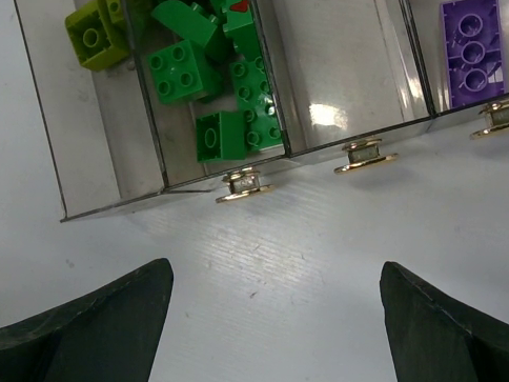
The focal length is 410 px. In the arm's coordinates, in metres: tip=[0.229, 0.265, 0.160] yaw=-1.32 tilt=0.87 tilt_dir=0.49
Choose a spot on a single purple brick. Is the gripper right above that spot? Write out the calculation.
Single purple brick: pixel (470, 44)
Spot straight below the gripper: (341, 237)
Error right in the image ≈ 0.081 m
Error up in the image ≈ 0.118 m
Image right, in the arm's axes = (cos(yaw), sin(yaw)) = (cos(-1.32), sin(-1.32)) = (0.248, -0.969)
Image up, in the arm's axes = (-sin(yaw), cos(yaw)) = (0.969, 0.248)
Move = error right × image right + error up × image up = 0.081 × (0.248, -0.969) + 0.118 × (0.969, 0.248) = (0.134, -0.049) m
New position = tip + move = (0.229, 0.265) + (0.134, -0.049) = (0.363, 0.216) m
Distance to move = √(0.134² + (-0.049)²) = 0.143 m
Lined up (within 0.02 m)? 0.143 ≥ 0.02, so no
